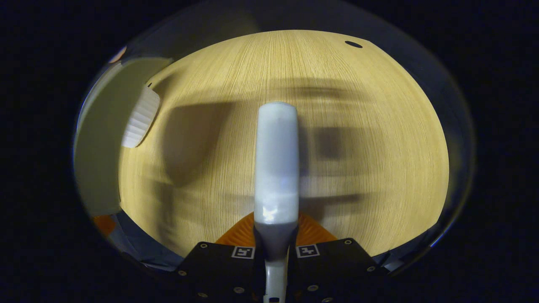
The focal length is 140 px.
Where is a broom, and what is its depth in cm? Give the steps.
Pixel: (276, 168)
Edges: (255, 202), (299, 203)
Span in pixels = sqrt((299 - 255)^2 + (203 - 202)^2) = 44 px
Real span ≈ 3.5 cm
Distance from the camera = focal length * real span / span in pixels = 140 * 3.5 / 44 = 11.1 cm
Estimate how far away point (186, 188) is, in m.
0.18
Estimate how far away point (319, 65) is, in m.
0.17
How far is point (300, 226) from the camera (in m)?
0.10
